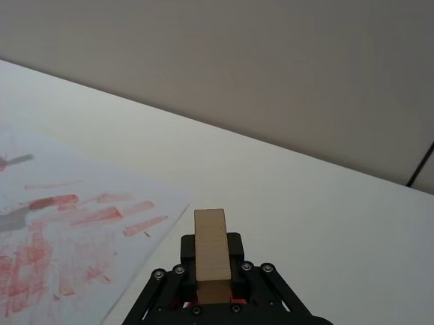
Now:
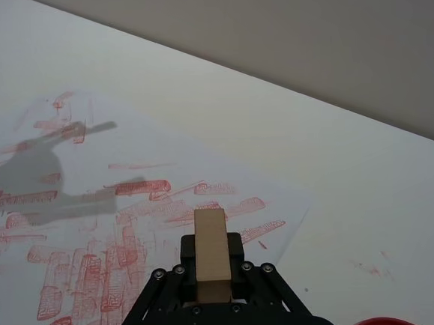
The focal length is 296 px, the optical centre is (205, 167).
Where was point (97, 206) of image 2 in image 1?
[12, 219]
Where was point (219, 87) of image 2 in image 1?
[129, 117]
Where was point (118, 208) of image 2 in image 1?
[31, 219]
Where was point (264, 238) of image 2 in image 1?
[149, 229]
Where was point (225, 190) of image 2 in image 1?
[123, 197]
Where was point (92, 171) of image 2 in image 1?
[10, 192]
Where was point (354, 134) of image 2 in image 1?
[234, 147]
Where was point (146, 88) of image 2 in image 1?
[65, 122]
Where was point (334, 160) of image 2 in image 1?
[215, 168]
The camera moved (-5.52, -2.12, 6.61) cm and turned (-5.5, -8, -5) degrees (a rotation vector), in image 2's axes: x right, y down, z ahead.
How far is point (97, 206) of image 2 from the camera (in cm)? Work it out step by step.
In image 1: (12, 219)
Lens distortion: small
Corrected for the turn = (12, 219) rotated by (5.5, 8, 5) degrees = (65, 173)
Parallax in y = 173 - 206 = -33 px
Pixels from centre = 173 - 167 = 6 px
Depth = (focal length · move down - pixels from centre · move ahead) / parallax = (296 · (-2.12) - 6 · 6.61) / (-33) = (-627.52 - 39.66) / (-33) = -667.18 / (-33) = 20.2 cm
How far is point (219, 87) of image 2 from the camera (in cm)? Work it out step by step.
In image 1: (129, 117)
Lens distortion: small
Corrected for the turn = (129, 117) rotated by (5.5, 8, 5) degrees = (176, 84)
Parallax in x = 176 - 219 = -43 px
Pixels from centre = 176 - 205 = -29 px
Depth = (focal length · move right - pixels from centre · move ahead) / parallax = (296 · (-5.52) - (-29) · 6.61) / (-43) = (-1633.92 - (-191.69)) / (-43) = -1442.23 / (-43) = 33.5 cm
